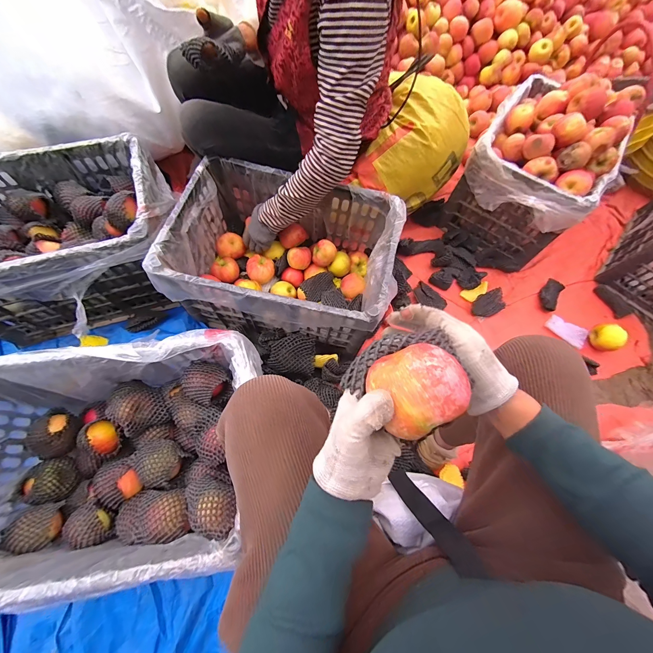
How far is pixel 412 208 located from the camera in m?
0.954

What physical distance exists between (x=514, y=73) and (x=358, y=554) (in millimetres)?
1810

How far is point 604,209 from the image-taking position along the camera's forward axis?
1147 millimetres

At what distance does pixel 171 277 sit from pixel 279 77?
47.8 cm

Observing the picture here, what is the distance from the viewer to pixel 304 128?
735 millimetres

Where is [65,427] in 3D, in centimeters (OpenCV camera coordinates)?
(-53.8, 20.9, 60.0)

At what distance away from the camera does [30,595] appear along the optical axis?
0.384m

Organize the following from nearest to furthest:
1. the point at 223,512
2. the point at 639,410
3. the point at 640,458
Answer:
the point at 223,512 → the point at 640,458 → the point at 639,410

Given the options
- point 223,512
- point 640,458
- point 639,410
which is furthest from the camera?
point 639,410

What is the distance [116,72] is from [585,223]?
63.94 inches

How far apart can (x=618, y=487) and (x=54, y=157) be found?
117.9 centimetres

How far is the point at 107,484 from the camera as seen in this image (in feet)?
1.780

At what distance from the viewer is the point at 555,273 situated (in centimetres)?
102.8

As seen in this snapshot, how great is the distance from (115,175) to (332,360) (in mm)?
774

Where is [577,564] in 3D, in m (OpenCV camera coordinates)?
(0.263, 0.249, 0.305)

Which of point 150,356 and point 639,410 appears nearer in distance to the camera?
point 150,356

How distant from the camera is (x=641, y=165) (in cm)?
114.0

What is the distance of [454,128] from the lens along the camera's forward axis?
799mm

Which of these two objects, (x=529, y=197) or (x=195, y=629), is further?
(x=529, y=197)

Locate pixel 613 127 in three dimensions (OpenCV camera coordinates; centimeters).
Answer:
(74.9, -51.9, 76.0)

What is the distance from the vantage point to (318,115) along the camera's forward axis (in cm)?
56.4

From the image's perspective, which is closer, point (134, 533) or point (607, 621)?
point (607, 621)

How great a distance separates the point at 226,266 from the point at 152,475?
1.683ft
